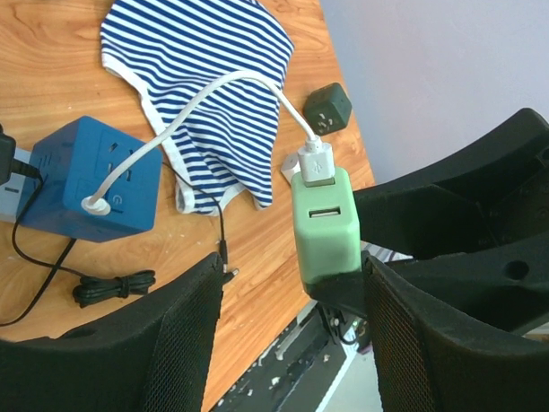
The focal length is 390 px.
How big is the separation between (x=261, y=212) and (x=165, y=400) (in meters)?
0.405

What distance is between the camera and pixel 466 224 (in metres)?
0.202

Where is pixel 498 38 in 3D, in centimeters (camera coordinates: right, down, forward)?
(39.6, -29.7, 66.1)

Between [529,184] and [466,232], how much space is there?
40mm

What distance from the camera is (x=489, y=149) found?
0.183 m

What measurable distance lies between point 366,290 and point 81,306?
234 mm

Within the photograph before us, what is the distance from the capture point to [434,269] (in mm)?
152

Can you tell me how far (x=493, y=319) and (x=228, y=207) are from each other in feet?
1.068

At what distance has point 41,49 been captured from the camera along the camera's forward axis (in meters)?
0.309

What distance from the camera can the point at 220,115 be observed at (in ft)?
1.412

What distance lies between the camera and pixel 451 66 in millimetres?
713

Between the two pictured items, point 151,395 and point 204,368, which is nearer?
point 151,395

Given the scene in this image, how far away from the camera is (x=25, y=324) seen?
26.4cm

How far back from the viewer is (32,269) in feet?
0.901

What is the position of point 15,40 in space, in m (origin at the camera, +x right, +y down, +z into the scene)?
(-0.192, -0.123, 0.295)

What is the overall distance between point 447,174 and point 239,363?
31.2cm

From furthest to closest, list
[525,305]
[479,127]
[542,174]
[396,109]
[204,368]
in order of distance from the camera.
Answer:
1. [396,109]
2. [479,127]
3. [542,174]
4. [525,305]
5. [204,368]

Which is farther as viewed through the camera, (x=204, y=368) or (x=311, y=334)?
(x=311, y=334)

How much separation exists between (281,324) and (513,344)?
43.1cm

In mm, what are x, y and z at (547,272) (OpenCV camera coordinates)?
(101, 24, 136)

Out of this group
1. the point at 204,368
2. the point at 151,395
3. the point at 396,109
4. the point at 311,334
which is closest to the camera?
the point at 151,395

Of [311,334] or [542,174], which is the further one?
[311,334]

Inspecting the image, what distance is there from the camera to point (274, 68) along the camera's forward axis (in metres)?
0.481
